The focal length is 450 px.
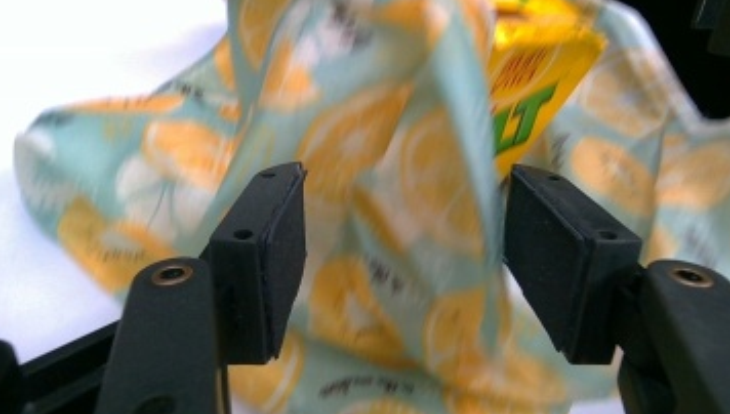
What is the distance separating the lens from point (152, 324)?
0.063 meters

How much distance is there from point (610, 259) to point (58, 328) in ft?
0.564

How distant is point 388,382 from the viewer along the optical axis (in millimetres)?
155

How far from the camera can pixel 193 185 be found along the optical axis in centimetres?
16.5

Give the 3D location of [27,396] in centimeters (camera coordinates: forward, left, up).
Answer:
(6.4, 4.7, -2.7)

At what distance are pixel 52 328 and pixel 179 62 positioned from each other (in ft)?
0.526

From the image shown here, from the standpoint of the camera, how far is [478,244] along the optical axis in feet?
0.364

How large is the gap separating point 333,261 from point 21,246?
12.0cm

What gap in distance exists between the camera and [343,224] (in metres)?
0.139

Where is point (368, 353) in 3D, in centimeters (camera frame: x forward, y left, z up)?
(15.6, -0.1, -5.1)

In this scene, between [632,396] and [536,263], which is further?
[536,263]

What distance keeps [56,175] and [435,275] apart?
5.37 inches

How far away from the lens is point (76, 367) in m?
0.069

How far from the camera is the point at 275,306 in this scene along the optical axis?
8.4 centimetres

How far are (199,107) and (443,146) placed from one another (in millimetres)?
136

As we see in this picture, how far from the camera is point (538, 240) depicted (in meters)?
0.093

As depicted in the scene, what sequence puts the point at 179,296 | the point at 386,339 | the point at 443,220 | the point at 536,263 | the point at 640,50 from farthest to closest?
the point at 640,50 > the point at 386,339 > the point at 443,220 > the point at 536,263 > the point at 179,296

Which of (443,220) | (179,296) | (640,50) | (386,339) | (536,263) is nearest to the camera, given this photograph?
(179,296)

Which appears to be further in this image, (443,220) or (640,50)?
(640,50)

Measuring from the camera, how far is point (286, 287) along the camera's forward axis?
0.301ft

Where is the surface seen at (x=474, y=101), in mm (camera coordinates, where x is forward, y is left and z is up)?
(101, -25, 24)

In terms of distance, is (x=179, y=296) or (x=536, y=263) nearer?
(x=179, y=296)

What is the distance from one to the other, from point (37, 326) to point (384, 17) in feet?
0.504
